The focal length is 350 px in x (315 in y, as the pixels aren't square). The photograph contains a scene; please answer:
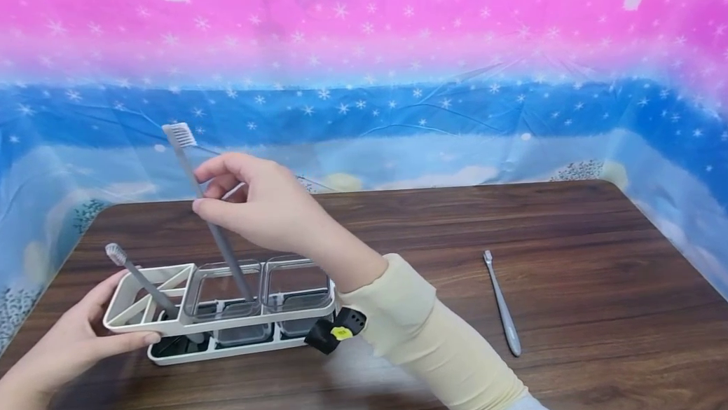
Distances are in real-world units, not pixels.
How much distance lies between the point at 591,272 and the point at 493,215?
0.191 m

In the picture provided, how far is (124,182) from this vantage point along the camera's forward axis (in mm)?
626

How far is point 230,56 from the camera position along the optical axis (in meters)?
0.511

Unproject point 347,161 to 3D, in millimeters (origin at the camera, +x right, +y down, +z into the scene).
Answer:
(-29, -87, 647)

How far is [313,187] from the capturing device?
2.212 ft

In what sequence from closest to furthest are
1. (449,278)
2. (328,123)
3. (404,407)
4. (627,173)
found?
(404,407)
(449,278)
(328,123)
(627,173)

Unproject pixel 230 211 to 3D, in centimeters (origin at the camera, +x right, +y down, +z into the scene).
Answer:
(-9.3, 0.5, 25.8)

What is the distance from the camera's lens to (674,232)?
0.580 meters

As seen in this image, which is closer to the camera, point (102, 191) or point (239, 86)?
point (239, 86)

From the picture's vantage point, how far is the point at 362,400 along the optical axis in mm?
397

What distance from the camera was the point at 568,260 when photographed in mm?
555

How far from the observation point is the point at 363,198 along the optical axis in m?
0.673

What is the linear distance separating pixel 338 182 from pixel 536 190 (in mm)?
409

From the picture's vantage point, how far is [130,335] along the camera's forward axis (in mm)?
359

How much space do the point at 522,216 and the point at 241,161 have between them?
1.741 feet

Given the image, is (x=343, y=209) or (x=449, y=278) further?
(x=343, y=209)

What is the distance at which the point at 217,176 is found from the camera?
0.983ft

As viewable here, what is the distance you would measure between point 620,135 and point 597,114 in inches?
4.52

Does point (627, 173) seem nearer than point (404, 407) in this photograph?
No

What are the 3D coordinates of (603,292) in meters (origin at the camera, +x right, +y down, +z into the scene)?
(0.369, 0.150, 0.503)

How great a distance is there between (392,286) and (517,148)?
0.515m

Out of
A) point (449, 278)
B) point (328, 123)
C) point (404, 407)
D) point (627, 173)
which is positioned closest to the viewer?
point (404, 407)

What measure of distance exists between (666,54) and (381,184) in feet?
1.815
